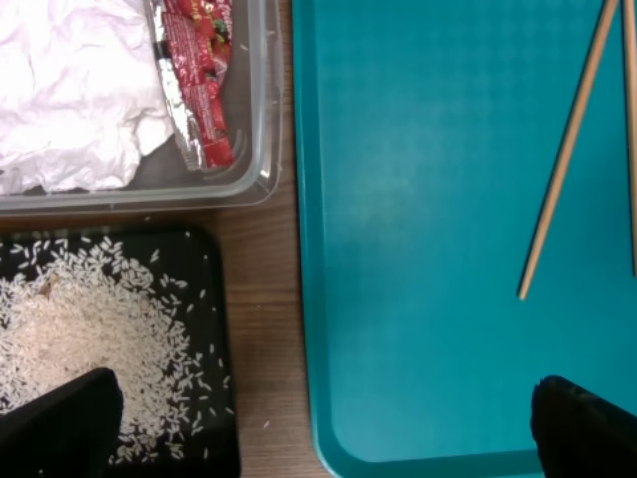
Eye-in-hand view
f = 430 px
From the viewpoint of this photo, the point at <351, 210> is 307 millimeters away.
The point at <315, 389> appears at a camera distance of 307 millimeters.
The camera sees the point at <450, 93> at a depth of 303 millimeters.
